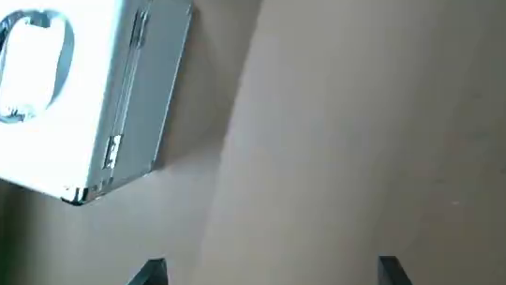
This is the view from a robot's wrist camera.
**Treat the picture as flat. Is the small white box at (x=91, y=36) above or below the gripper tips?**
The small white box at (x=91, y=36) appears above the gripper tips in the picture.

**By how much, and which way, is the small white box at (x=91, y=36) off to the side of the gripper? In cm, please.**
18.3 cm left, more or less.

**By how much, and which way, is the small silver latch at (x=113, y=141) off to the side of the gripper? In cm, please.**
18.6 cm left, more or less.

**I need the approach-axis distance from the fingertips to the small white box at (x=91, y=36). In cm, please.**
19.7 cm along the approach axis.

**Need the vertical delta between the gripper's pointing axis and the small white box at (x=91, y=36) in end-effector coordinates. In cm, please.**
Estimate: 12.4 cm up.

